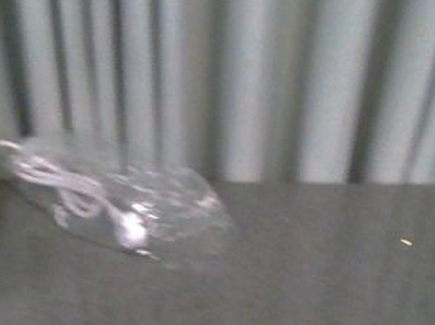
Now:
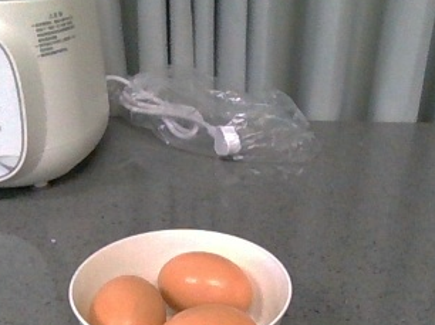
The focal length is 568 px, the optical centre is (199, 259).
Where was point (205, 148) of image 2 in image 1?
[107, 237]
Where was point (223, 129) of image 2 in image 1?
[127, 220]
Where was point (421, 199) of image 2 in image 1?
[347, 311]
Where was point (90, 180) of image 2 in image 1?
out of view
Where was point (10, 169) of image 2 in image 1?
out of view
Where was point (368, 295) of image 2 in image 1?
out of view
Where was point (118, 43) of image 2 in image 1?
[5, 102]
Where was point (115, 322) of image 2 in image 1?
out of view
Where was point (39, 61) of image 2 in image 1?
out of view
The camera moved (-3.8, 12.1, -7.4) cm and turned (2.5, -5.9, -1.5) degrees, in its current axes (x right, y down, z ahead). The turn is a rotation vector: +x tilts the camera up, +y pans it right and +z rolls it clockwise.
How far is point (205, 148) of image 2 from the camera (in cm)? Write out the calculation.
In image 1: (107, 237)
Lens distortion: small
Corrected for the turn = (107, 237) rotated by (-2.5, 5.9, 1.5) degrees = (167, 260)
Disparity in y = 260 - 148 = 112 px
Pixels from centre = 260 - 259 = 1 px
Depth = (focal length · move down - pixels from centre · move ahead) / disparity = (568 · 12.1 - 1 · (-7.4)) / 112 = (6872.8 - (-7.4)) / 112 = 6880.2 / 112 = 61.4 cm
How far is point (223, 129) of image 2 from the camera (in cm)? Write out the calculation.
In image 1: (127, 220)
Lens distortion: small
Corrected for the turn = (127, 220) rotated by (-2.5, 5.9, 1.5) degrees = (187, 244)
Disparity in y = 244 - 129 = 115 px
Pixels from centre = 244 - 259 = -15 px
Depth = (focal length · move down - pixels from centre · move ahead) / disparity = (568 · 12.1 - (-15) · (-7.4)) / 115 = (6872.8 - 111) / 115 = 6761.8 / 115 = 58.8 cm
